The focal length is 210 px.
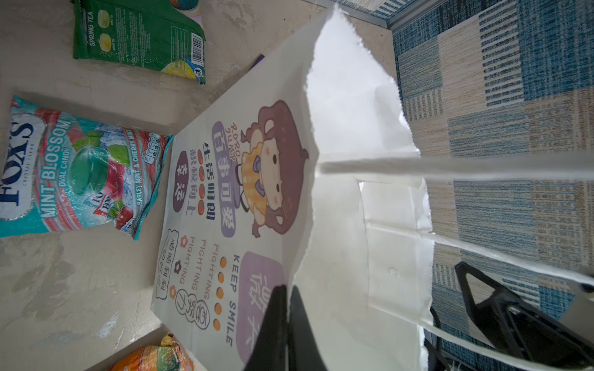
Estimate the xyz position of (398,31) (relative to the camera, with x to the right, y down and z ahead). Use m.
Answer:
(0.348, -0.425, 0.638)

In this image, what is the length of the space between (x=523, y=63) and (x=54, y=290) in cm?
88.2

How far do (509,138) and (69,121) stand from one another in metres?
0.80

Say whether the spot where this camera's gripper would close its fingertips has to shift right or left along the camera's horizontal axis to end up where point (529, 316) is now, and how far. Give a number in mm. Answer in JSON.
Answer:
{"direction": "right", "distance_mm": 254}

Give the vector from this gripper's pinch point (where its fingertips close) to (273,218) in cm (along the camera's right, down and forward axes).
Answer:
(-0.6, -3.1, 2.0)

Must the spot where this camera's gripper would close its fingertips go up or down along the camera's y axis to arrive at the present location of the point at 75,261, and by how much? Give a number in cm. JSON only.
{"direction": "down", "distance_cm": 4.0}

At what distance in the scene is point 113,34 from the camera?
0.813ft

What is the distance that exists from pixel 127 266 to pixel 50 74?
0.23 metres

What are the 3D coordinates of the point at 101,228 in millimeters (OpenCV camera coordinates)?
(-227, 57, 256)

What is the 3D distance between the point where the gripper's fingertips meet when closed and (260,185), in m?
0.06

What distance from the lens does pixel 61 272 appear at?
0.24m

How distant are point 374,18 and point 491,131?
413mm

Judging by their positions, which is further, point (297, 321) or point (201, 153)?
point (201, 153)

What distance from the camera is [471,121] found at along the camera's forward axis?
1.762 feet

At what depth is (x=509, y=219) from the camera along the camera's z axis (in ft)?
1.67

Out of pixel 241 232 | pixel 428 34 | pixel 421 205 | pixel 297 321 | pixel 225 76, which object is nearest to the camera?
pixel 297 321

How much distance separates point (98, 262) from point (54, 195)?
9.3cm

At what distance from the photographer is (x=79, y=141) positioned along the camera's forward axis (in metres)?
0.22

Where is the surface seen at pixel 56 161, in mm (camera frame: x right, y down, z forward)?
(-228, -16, 206)

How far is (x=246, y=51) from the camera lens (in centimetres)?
36.6

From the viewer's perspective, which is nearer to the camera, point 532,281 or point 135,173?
point 135,173

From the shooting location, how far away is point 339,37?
83mm

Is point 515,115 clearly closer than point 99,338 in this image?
No

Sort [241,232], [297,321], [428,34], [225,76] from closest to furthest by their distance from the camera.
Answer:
[297,321] < [241,232] < [225,76] < [428,34]

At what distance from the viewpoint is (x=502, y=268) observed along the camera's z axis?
0.53m

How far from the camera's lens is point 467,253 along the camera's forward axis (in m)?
0.59

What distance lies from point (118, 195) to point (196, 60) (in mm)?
198
